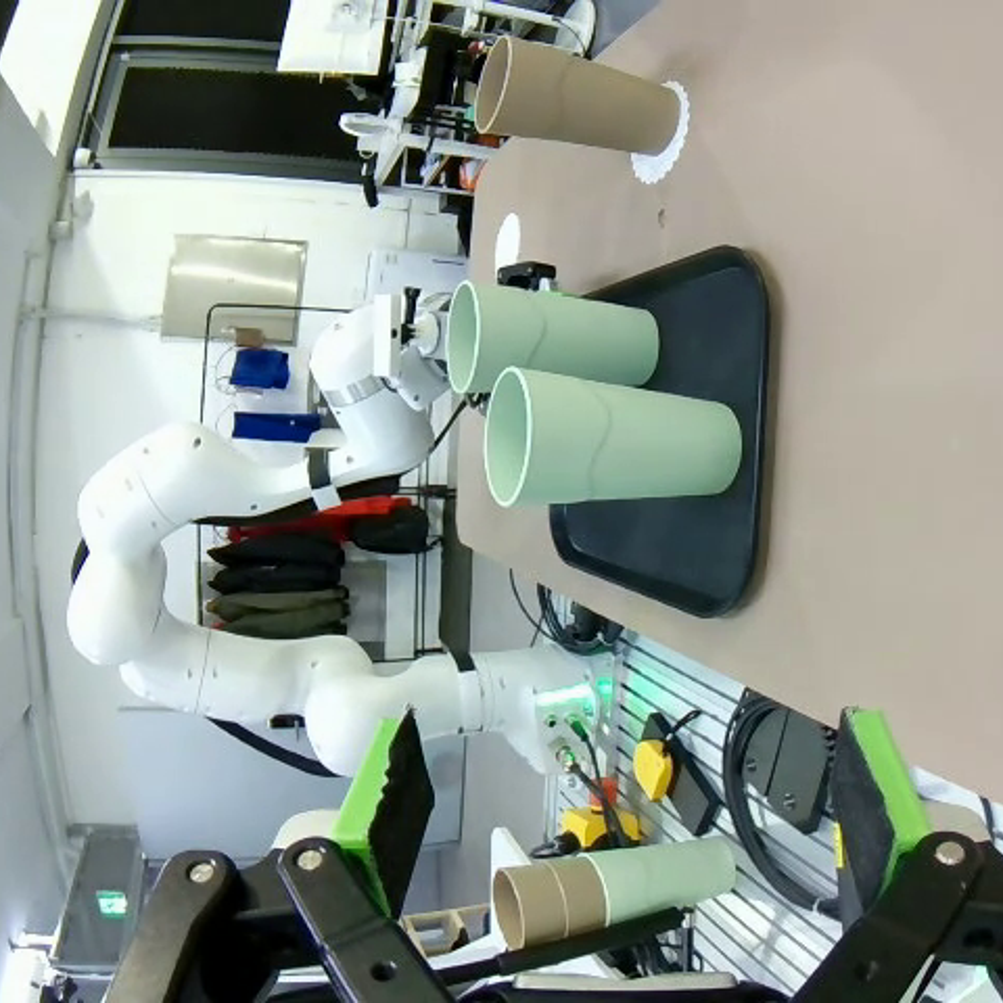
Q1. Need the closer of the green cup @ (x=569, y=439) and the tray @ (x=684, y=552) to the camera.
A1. the green cup

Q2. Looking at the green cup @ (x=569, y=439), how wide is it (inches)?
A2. about 2.8 inches

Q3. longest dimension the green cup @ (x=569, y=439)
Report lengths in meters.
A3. about 0.172 meters

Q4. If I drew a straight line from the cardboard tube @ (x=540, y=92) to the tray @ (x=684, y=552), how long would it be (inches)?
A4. about 14.7 inches

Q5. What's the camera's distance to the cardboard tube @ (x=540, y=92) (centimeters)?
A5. about 51.1 centimeters

